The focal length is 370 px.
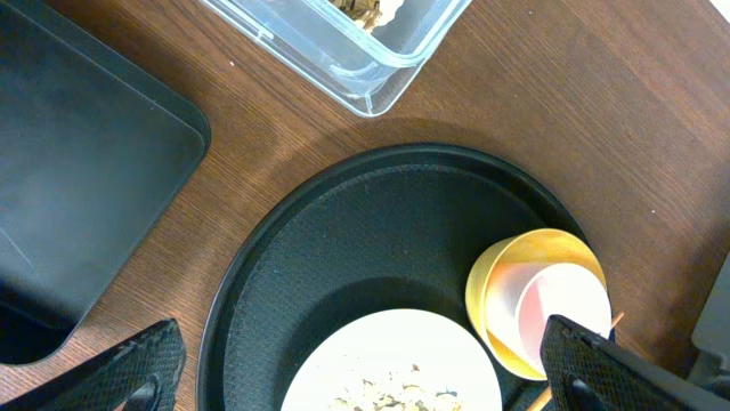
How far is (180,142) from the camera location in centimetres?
27.2

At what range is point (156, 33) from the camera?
27.3 cm

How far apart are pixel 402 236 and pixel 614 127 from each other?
10.40 inches

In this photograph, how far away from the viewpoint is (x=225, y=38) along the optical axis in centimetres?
28.6

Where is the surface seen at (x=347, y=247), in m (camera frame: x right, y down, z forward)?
(-0.015, 0.033, 0.303)

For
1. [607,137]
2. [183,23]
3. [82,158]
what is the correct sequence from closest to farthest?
[82,158] < [183,23] < [607,137]

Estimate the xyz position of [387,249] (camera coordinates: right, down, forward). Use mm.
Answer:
(18, 36, 312)

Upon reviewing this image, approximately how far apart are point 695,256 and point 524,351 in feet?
1.024

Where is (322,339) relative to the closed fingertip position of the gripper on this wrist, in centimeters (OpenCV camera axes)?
(-3.4, 7.3, 20.0)

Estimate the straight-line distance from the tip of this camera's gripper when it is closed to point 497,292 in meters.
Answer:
0.202

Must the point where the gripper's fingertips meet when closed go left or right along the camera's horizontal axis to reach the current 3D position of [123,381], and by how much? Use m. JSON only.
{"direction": "left", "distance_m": 0.047}

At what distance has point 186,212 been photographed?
27.4 cm

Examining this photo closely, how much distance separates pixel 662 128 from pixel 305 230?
40.4 cm

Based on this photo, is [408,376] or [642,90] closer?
[408,376]

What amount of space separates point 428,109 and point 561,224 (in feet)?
0.538

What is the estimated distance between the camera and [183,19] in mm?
278

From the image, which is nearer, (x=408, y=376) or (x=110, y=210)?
(x=110, y=210)

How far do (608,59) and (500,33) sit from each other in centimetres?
13.3

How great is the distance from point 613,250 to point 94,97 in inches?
18.85

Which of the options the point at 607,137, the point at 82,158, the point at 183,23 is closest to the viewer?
the point at 82,158

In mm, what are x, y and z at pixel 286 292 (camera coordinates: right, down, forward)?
(-62, 68, 290)

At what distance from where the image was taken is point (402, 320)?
30.2cm

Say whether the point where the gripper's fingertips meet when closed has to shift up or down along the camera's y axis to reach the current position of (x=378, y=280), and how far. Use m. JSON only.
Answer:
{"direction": "down", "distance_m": 0.028}

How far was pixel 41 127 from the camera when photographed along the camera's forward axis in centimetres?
25.1

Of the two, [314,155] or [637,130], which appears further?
[637,130]

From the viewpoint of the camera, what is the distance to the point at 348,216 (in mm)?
304

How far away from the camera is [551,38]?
36.9 centimetres
